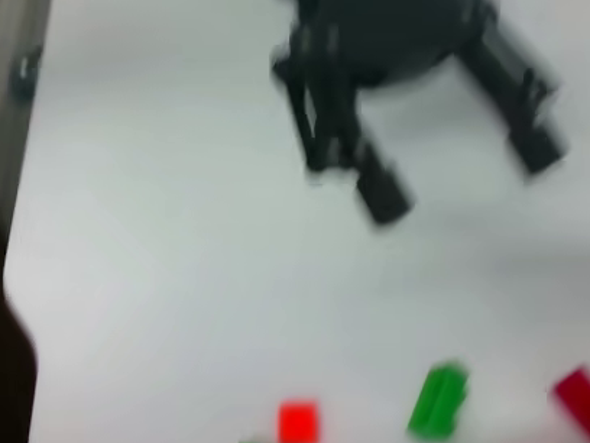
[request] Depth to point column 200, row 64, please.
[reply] roughly 494 mm
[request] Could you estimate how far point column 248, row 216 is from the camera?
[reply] roughly 426 mm
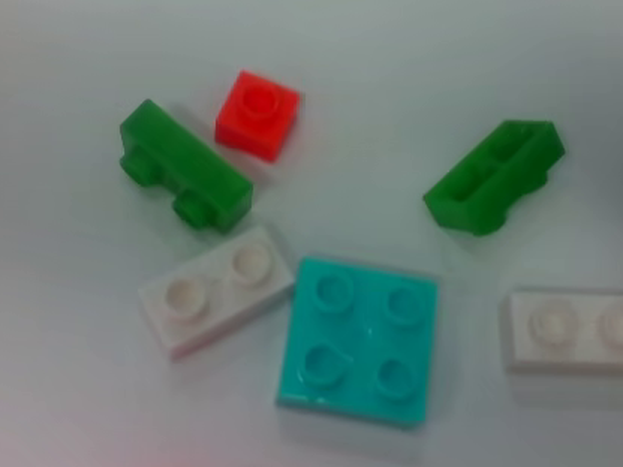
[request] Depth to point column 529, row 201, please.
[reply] roughly 223 mm
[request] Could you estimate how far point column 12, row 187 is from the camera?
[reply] roughly 209 mm
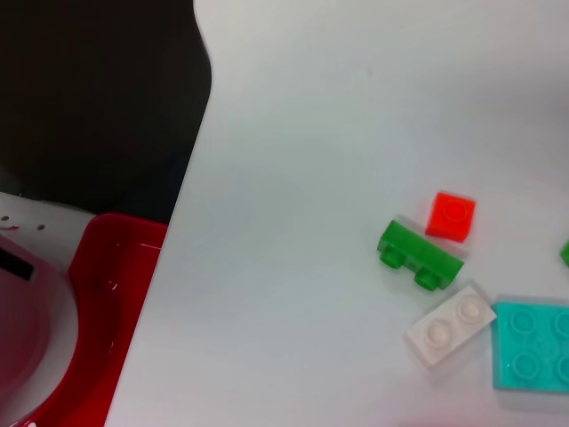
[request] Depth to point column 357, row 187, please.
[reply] roughly 232 mm
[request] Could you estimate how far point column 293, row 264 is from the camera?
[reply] roughly 221 mm
